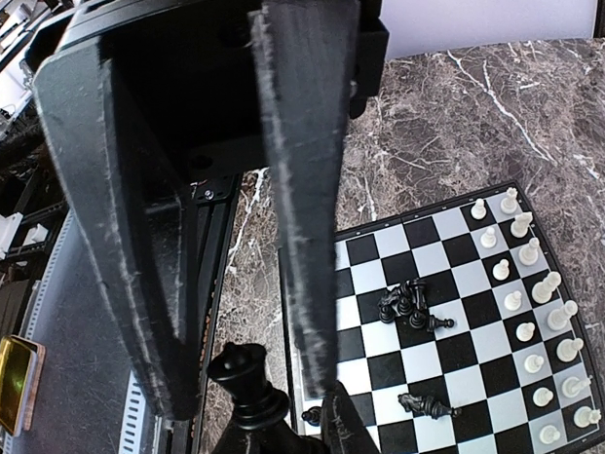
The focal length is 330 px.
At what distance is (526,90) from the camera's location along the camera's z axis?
389 mm

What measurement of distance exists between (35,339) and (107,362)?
0.259 meters

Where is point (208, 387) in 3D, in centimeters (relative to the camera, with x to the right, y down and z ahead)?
(-10.3, 17.9, 33.3)

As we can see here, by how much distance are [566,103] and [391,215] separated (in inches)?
12.84

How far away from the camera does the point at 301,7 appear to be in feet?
0.169

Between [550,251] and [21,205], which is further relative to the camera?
[21,205]

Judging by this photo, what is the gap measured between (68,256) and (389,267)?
610 millimetres

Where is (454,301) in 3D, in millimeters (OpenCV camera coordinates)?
(139, 68, 278)

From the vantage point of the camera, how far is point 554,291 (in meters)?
0.243

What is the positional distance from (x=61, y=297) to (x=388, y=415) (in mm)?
588

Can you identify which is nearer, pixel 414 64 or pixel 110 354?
pixel 110 354

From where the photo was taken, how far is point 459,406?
230mm

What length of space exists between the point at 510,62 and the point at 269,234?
1.545ft

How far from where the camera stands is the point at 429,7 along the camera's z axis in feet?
1.512

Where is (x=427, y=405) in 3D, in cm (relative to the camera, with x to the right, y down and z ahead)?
(10.3, 14.6, 23.4)

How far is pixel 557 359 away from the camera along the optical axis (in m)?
0.214

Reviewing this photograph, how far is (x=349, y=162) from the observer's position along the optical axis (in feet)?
1.418

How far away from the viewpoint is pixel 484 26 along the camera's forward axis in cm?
46.9

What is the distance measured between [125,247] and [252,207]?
402 mm

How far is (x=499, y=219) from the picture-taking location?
301mm

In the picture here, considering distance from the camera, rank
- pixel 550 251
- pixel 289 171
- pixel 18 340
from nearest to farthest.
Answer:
1. pixel 289 171
2. pixel 550 251
3. pixel 18 340

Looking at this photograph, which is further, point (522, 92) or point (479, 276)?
point (522, 92)

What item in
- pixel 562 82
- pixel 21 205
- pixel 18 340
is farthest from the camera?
pixel 21 205
